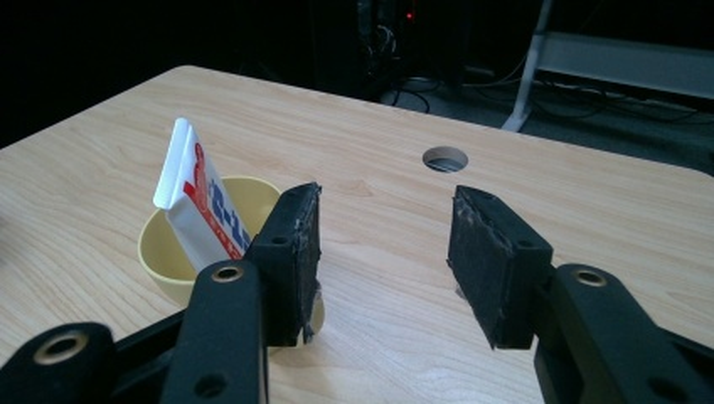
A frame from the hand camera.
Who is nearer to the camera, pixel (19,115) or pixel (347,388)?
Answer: The closer one is pixel (347,388).
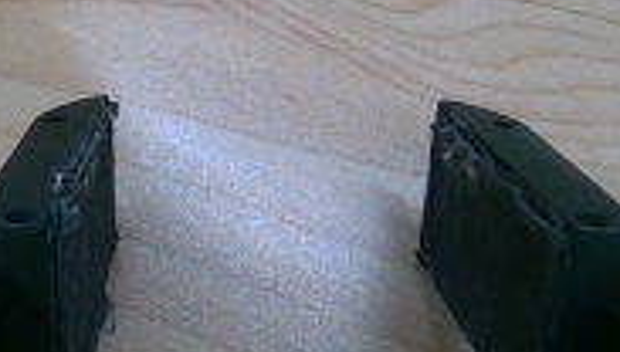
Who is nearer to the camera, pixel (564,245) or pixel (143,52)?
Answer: The closer one is pixel (564,245).
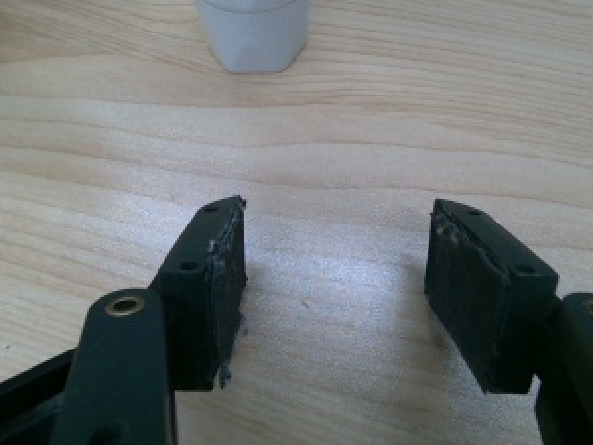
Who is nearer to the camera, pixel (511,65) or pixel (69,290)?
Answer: The closer one is pixel (69,290).
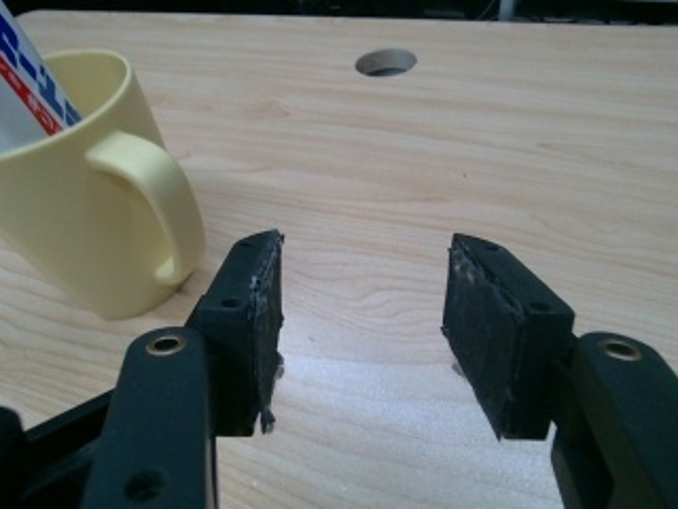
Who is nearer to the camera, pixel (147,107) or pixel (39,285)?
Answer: The closer one is pixel (147,107).
